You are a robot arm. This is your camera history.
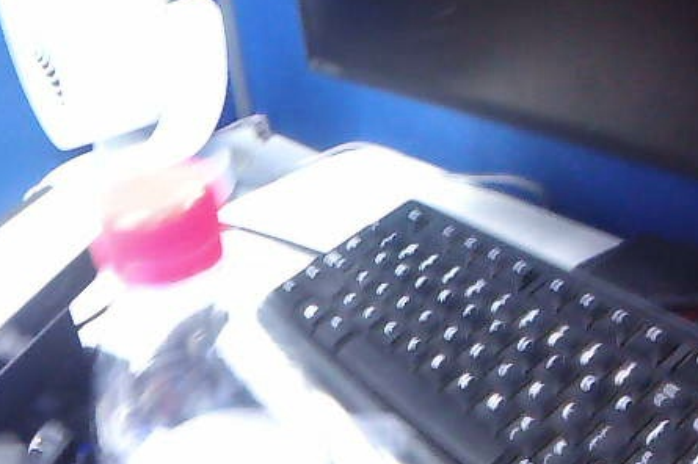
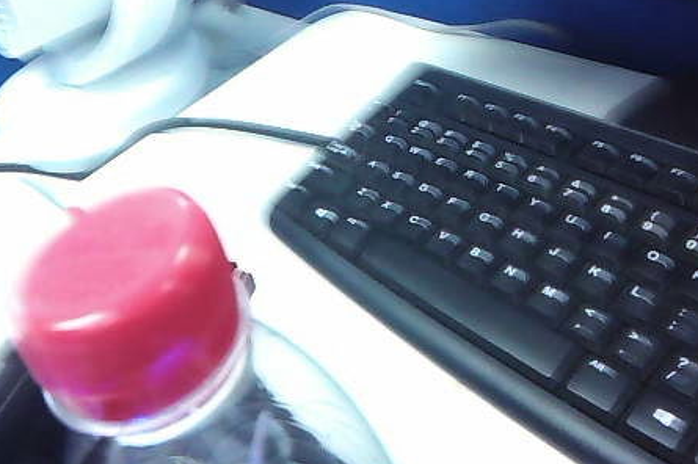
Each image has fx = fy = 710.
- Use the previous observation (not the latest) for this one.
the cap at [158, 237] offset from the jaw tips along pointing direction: 69 millimeters
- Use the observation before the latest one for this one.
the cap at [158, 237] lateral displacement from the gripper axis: 14 millimeters to the left
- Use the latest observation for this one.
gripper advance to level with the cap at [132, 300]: 6 millimeters
